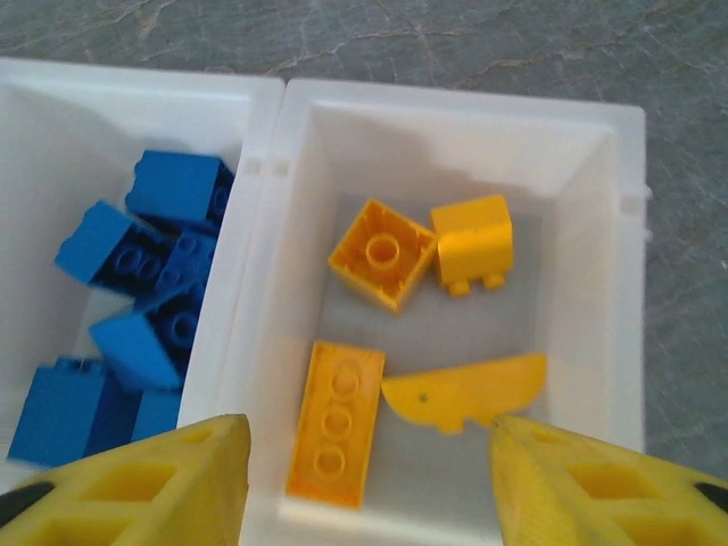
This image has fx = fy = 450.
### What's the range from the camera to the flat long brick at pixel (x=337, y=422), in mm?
187

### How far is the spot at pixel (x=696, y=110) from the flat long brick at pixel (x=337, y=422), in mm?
235

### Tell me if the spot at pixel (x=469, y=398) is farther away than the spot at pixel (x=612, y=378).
Yes

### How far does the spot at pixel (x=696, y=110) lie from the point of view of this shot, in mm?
225

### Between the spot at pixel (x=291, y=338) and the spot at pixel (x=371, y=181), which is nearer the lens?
spot at pixel (x=291, y=338)

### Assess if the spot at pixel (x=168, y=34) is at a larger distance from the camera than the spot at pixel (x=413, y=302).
Yes

